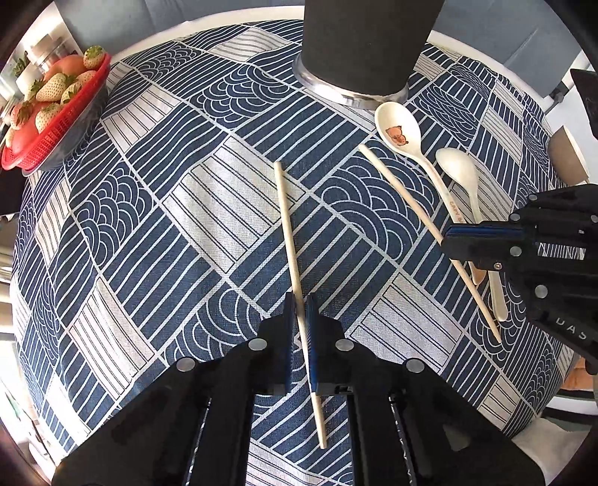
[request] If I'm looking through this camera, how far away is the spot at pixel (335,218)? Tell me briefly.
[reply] It's about 14.2 centimetres away.
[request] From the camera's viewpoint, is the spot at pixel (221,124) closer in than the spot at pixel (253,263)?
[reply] no
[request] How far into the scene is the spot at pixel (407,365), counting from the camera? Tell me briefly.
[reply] 6.5 centimetres from the camera.
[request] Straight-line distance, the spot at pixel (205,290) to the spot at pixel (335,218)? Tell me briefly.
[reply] Just about 9.1 centimetres.
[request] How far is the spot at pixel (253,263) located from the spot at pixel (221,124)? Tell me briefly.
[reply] Close to 11.5 centimetres.
